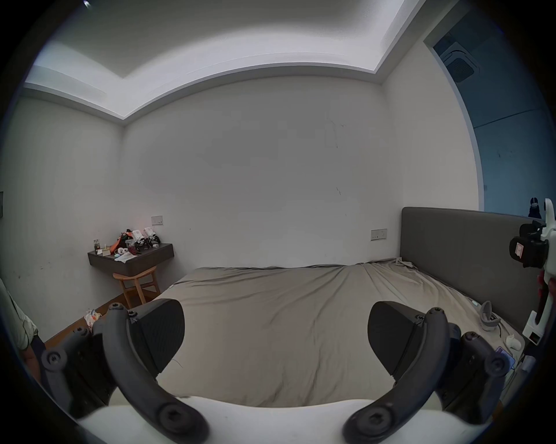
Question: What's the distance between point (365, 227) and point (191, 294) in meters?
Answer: 1.5 metres

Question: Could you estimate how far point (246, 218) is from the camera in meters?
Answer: 1.4 metres

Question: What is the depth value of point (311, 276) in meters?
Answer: 1.2 metres

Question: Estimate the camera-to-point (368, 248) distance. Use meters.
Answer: 1.3 metres

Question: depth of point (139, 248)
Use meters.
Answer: 1.1 metres

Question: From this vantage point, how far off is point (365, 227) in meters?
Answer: 1.3 metres

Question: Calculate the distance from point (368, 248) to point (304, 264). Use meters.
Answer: 0.6 metres

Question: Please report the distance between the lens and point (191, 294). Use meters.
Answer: 0.9 metres

